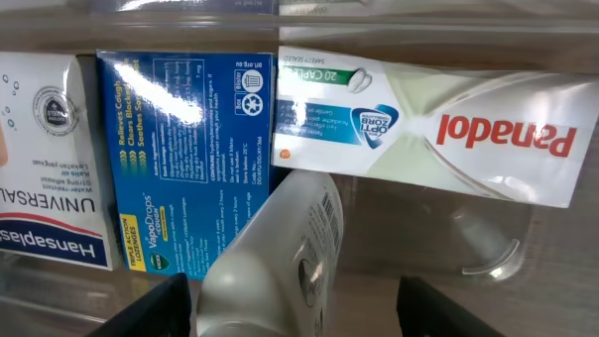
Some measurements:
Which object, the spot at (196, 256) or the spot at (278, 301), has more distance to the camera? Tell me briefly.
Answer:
The spot at (196, 256), I'd say.
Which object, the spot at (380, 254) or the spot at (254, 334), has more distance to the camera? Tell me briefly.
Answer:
The spot at (380, 254), I'd say.
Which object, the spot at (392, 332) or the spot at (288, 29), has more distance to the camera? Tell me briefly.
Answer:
The spot at (392, 332), I'd say.
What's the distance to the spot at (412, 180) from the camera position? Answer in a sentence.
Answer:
The depth is 5.1 inches.
